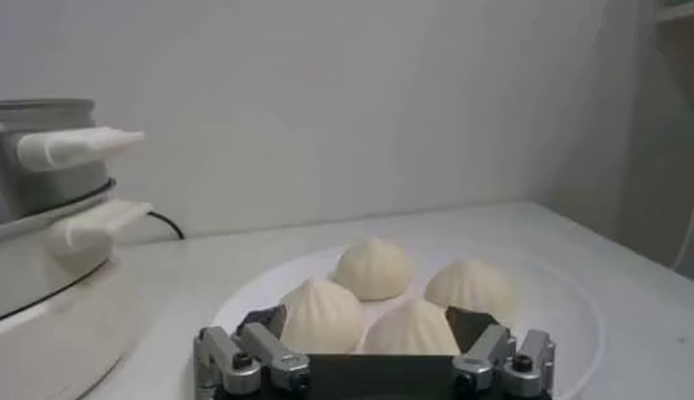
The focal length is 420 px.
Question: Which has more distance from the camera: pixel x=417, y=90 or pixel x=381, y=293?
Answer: pixel x=417, y=90

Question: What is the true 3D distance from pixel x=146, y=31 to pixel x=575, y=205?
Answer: 75.1 centimeters

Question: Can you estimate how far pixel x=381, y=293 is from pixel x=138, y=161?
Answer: 46.2 centimeters

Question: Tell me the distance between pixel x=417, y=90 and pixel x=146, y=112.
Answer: 41.7 centimeters

